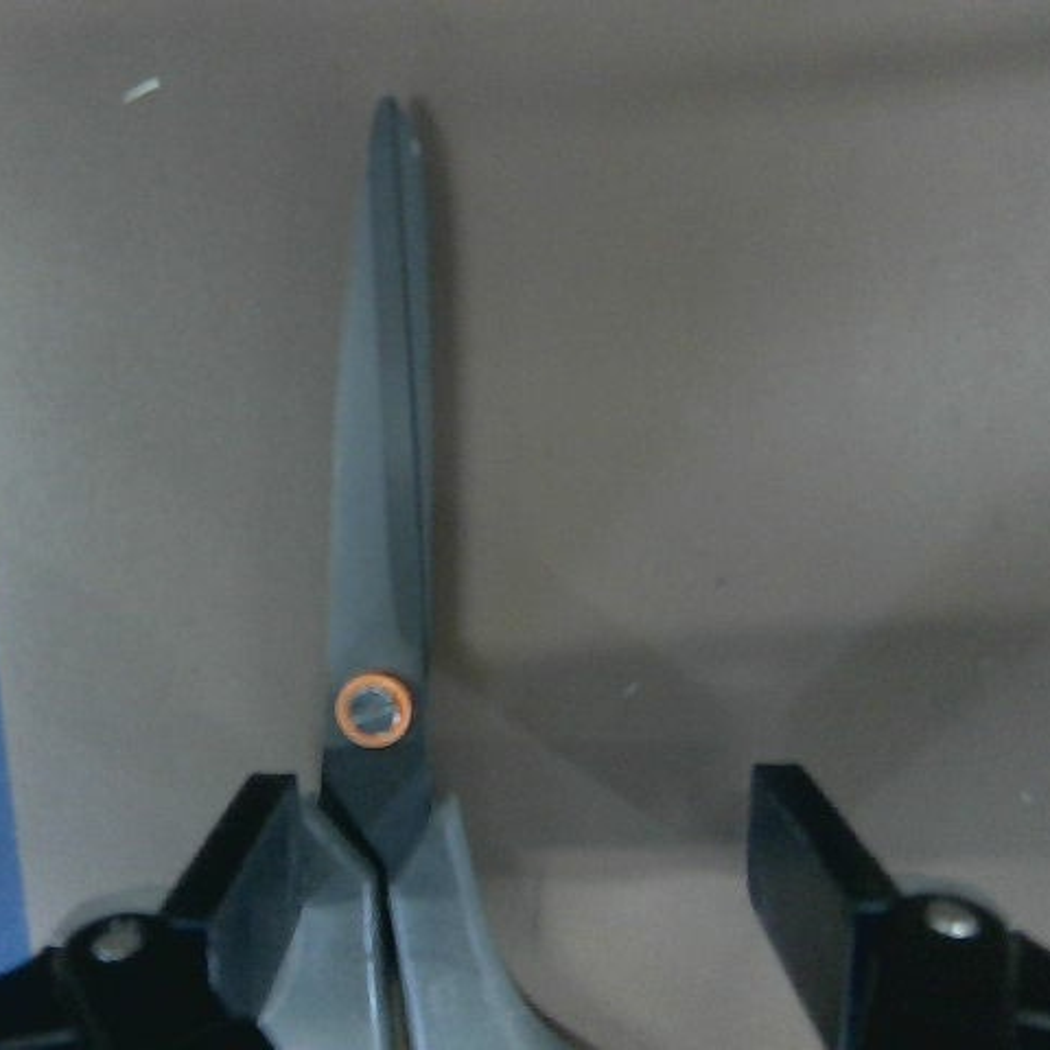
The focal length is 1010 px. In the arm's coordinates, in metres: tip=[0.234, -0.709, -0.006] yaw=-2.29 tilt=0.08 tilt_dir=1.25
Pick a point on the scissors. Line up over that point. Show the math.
Scissors: pixel (383, 502)
Where the gripper would land: (519, 891)
Offset right in the image ≈ -0.019 m
Offset up in the image ≈ 0.063 m
Image right, in the arm's axes = (cos(yaw), sin(yaw)) = (cos(-2.29), sin(-2.29)) = (-0.659, -0.752)
Image up, in the arm's axes = (-sin(yaw), cos(yaw)) = (0.752, -0.659)
Move = offset right × image right + offset up × image up = -0.019 × (-0.659, -0.752) + 0.063 × (0.752, -0.659) = (0.060, -0.027) m
Goal = tip + move = (0.234, -0.709) + (0.060, -0.027) = (0.294, -0.736) m
Length of the move = √(0.060² + (-0.027)²) = 0.066 m
Lined up to begin with (within 0.02 m)? 0.066 ≥ 0.02, so no
